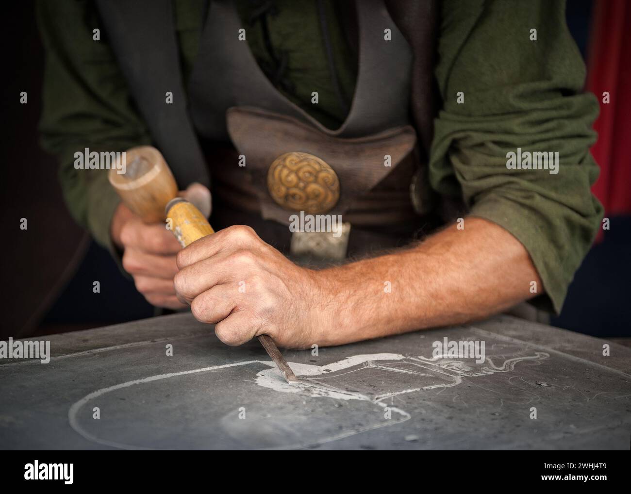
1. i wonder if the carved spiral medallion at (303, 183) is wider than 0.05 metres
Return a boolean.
True
